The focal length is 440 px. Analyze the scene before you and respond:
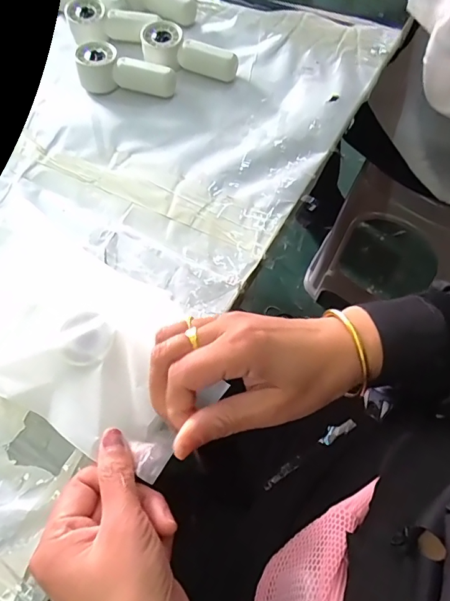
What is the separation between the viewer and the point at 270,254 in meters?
1.244

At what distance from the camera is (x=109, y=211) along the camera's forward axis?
16.70 inches

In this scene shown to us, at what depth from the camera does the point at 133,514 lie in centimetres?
25.7

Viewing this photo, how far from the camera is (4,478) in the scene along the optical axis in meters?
0.315

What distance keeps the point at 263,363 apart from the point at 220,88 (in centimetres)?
36.7

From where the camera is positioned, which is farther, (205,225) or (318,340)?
(205,225)

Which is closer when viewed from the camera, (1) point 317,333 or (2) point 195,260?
(1) point 317,333

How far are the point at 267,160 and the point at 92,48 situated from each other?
0.239 meters

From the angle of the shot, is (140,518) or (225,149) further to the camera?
(225,149)

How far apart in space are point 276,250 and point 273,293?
14.9cm

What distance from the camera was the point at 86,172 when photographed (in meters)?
0.446

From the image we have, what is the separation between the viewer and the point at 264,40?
538 millimetres

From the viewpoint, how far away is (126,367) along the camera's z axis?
0.319 m

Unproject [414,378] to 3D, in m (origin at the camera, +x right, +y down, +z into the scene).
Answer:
(0.132, 0.055, 0.309)

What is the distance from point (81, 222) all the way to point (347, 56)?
36.5cm

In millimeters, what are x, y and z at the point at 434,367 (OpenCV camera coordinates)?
(145, 46, 307)

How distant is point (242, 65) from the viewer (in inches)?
20.14

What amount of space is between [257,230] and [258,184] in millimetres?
55

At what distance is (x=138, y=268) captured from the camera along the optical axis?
0.392m

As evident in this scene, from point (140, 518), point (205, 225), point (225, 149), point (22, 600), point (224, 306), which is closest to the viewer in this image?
point (140, 518)

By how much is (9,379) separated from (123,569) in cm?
15.4

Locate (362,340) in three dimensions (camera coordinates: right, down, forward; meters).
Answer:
(0.091, 0.027, 0.294)

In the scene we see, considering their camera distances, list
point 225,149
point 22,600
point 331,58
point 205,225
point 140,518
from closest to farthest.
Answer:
point 140,518
point 22,600
point 205,225
point 225,149
point 331,58
